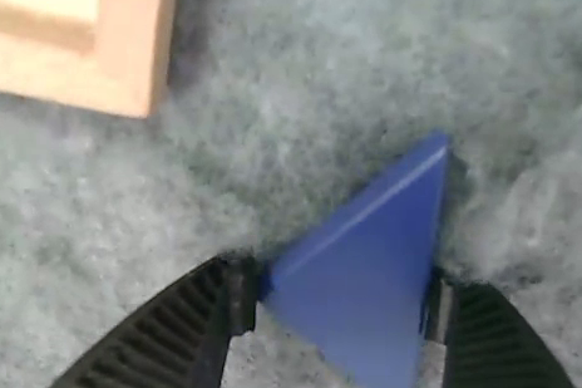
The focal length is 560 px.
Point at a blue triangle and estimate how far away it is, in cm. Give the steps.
Location: (369, 275)
Edge pixels: (281, 254), (432, 274)
Apparent size = √((432 - 281)² + (274 - 254)²) = 152 px
True size ≈ 3.2 cm
Depth = focal length × true size / apparent size = 560 × 3.2 / 152 = 11.8 cm
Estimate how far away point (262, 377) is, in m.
0.141
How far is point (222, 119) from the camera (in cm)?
11.0
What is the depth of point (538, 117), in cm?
10.6
